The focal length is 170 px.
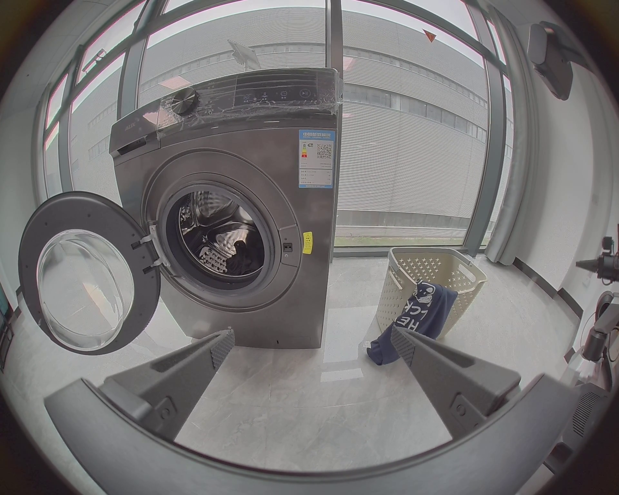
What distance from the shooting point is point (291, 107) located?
239mm

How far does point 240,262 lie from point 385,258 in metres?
1.070

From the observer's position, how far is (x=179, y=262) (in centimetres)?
41.2

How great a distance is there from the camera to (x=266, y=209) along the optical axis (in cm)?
34.8

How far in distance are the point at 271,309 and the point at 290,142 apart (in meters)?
0.437

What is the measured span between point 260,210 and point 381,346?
1.947 ft

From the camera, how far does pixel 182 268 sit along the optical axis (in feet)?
1.375

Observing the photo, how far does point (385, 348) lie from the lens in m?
0.506

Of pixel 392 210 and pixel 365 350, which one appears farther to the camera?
pixel 392 210

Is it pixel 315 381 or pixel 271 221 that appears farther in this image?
pixel 315 381

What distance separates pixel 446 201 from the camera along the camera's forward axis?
114.7cm

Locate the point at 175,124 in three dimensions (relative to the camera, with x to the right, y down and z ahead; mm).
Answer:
(-272, -249, 234)

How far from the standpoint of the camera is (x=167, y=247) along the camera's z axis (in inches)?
15.01

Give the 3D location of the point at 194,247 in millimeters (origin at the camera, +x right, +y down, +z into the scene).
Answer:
(-464, 1, 603)

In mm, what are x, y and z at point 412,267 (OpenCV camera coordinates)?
(466, 93, 678)

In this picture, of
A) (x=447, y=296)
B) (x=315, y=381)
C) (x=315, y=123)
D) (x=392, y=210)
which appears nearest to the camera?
(x=315, y=123)

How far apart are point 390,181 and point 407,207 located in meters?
0.258

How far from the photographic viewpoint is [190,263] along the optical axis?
0.460m

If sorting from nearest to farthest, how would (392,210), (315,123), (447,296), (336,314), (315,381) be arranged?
(315,123) < (447,296) < (315,381) < (336,314) < (392,210)

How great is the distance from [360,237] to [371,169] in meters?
0.511

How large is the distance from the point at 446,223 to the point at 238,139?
1698 mm

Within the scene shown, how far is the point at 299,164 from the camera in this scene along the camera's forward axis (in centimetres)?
29.7

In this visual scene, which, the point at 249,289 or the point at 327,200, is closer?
the point at 327,200
